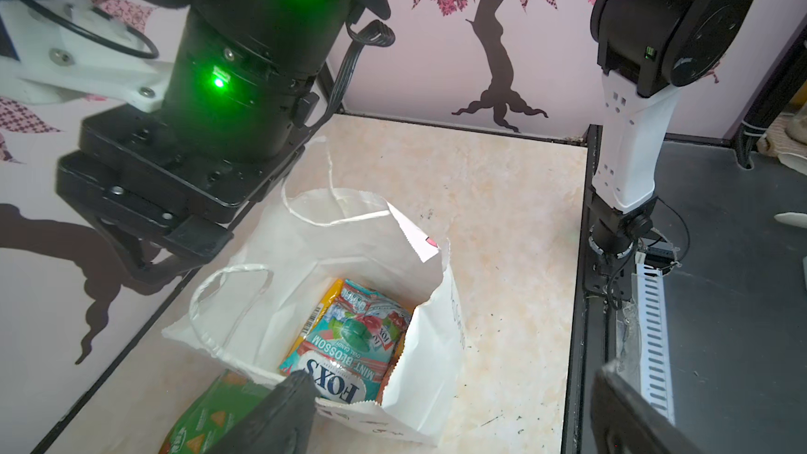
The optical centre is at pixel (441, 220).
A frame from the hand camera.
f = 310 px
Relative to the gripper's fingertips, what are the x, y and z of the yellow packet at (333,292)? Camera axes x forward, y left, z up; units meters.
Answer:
(0.370, 0.170, -0.063)
